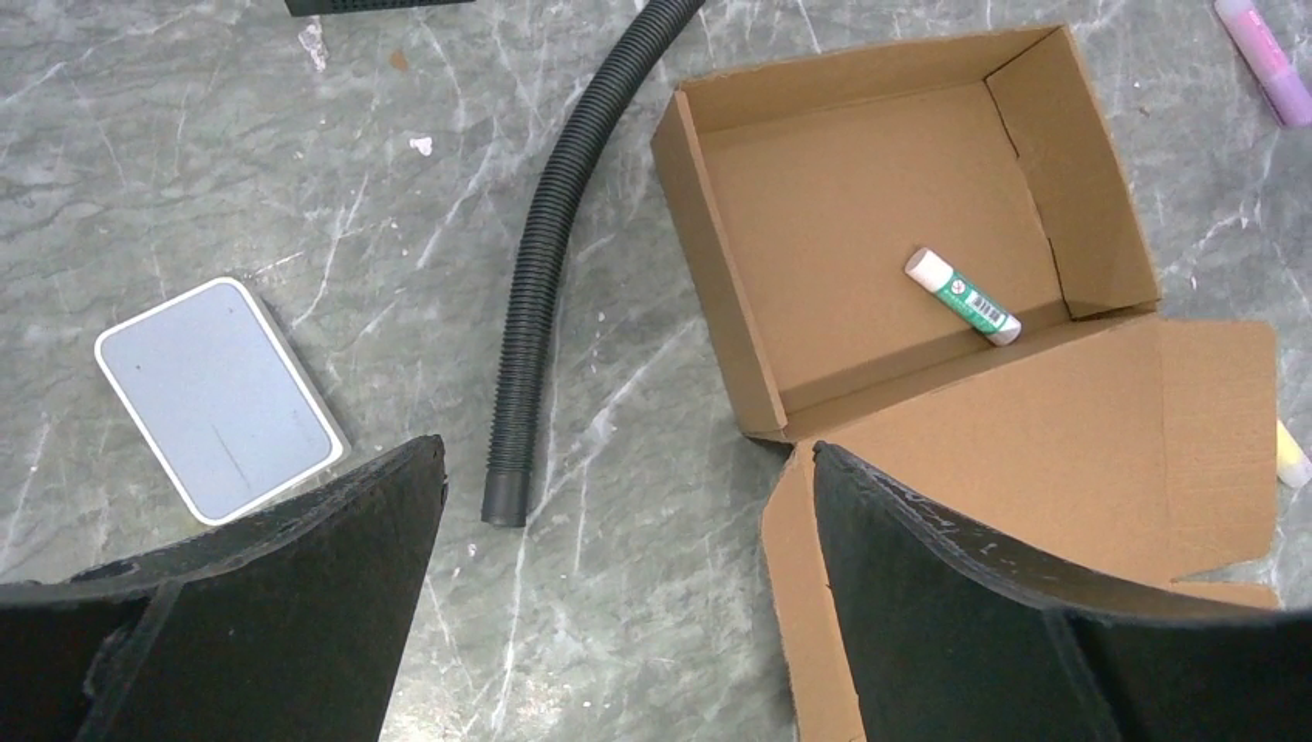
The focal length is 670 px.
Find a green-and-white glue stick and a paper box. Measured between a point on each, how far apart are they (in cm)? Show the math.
Green-and-white glue stick: pixel (932, 271), depth ≈ 40.8 cm
Paper box: pixel (854, 155), depth ≈ 42.5 cm
Difference in the image plane ≈ 8.8 cm
Depth difference = 42.5 − 40.8 = 1.7 cm
Total distance = √(difference in the image plane² + depth difference²) = √(8.8² + 1.7²) = 9.0 cm
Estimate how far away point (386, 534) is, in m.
0.117
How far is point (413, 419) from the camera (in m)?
0.349
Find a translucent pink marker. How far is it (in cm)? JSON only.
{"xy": [1260, 47], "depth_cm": 51.0}
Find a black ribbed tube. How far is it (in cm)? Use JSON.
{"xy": [534, 323], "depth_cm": 34.9}
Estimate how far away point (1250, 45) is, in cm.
51.3
